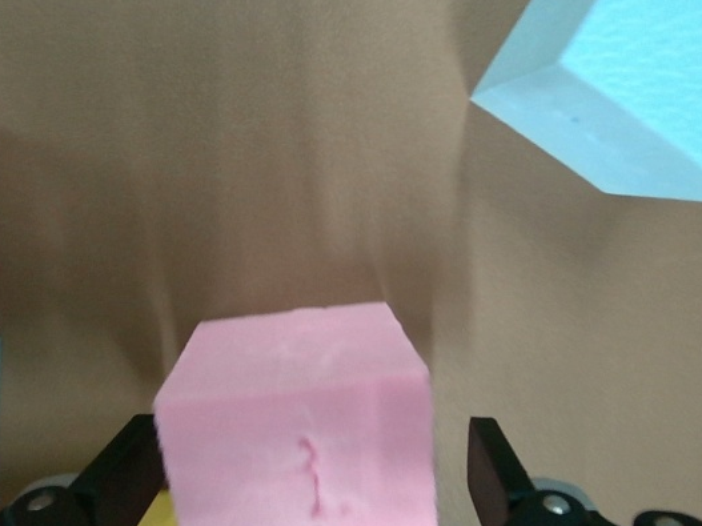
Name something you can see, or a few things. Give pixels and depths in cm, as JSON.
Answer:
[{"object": "pink block", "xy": [297, 437], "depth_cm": 11.8}]

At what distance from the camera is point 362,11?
0.157 meters

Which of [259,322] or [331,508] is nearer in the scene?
[331,508]

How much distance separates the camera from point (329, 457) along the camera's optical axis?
0.119m

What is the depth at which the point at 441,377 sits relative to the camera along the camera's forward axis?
0.182 meters

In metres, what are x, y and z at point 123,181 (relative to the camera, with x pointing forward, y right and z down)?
(0.160, -0.071, -0.025)

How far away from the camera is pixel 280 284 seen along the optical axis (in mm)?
171

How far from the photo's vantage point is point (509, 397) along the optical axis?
186mm

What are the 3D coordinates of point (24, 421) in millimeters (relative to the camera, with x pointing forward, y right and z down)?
(171, -109, 53)

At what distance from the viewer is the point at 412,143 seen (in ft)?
0.546

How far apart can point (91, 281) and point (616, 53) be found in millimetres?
159

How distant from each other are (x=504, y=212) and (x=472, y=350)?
49 millimetres

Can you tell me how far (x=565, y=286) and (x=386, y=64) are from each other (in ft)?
0.319

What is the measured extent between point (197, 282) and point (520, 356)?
0.374 ft

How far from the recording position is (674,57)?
0.109 metres

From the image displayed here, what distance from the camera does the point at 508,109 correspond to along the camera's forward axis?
15.5cm

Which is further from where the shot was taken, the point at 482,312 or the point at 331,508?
the point at 482,312

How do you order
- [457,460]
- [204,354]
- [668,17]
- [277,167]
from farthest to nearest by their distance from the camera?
[457,460], [277,167], [204,354], [668,17]
